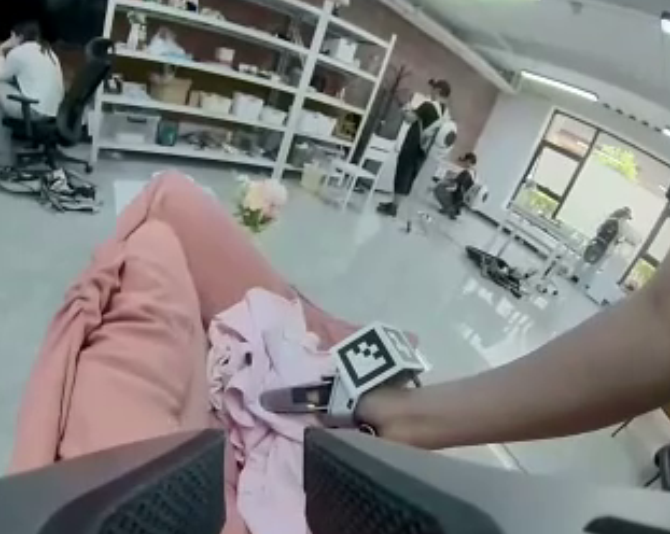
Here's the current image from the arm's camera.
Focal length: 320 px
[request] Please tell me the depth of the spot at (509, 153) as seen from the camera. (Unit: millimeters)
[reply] It's roughly 6739 mm from the lens.
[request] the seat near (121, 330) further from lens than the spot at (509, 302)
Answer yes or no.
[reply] No
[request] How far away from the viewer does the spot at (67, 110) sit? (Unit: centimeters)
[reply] Around 187.7 cm.
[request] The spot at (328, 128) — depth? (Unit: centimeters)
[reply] I'd estimate 435.8 cm.
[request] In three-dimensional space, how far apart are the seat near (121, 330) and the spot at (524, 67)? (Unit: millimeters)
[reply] Best guess: 6952 mm.
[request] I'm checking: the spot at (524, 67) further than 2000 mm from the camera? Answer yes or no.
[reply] Yes
